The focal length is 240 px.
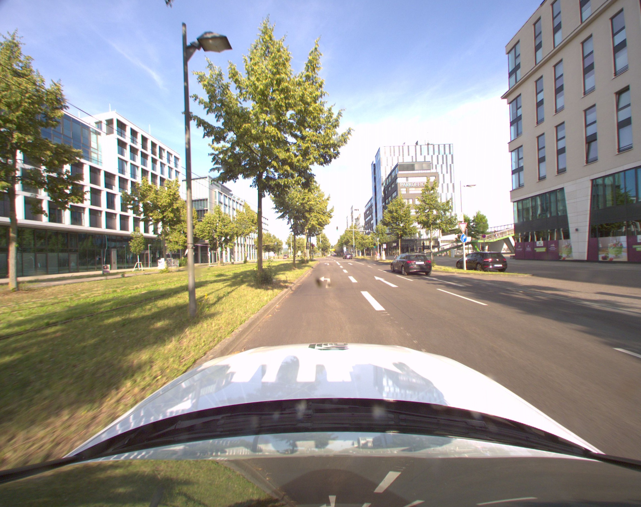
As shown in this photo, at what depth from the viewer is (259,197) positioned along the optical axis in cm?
1063

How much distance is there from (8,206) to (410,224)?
47.8m

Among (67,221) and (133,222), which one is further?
(133,222)

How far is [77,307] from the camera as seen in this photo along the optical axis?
289 inches

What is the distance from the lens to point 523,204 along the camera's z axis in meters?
26.9

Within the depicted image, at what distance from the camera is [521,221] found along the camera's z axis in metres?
27.3

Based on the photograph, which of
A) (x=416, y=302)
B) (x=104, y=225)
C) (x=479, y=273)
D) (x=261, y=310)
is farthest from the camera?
(x=104, y=225)

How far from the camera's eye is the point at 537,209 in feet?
82.7

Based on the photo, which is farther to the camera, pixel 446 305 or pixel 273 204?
pixel 273 204

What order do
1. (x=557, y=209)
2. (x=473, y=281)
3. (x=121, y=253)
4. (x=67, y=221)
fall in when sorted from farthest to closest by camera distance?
(x=121, y=253) > (x=67, y=221) > (x=557, y=209) > (x=473, y=281)

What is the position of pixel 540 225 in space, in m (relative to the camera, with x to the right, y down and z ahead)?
(22.40, -2.69, 24.90)

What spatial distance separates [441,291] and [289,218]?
14595 millimetres

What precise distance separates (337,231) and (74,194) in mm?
34865

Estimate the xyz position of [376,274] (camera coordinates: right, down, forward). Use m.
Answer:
(3.56, 1.52, 16.62)

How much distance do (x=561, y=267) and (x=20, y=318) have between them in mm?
28009

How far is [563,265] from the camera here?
18.9 m

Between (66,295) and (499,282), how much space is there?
1891 cm

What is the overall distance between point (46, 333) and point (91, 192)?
1227 cm

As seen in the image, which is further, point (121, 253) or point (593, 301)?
point (121, 253)

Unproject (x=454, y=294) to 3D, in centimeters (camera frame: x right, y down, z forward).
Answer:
(459, 147, 848)

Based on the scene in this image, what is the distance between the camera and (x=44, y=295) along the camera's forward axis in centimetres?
1040

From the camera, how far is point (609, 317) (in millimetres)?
5408

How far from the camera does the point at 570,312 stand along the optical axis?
232 inches
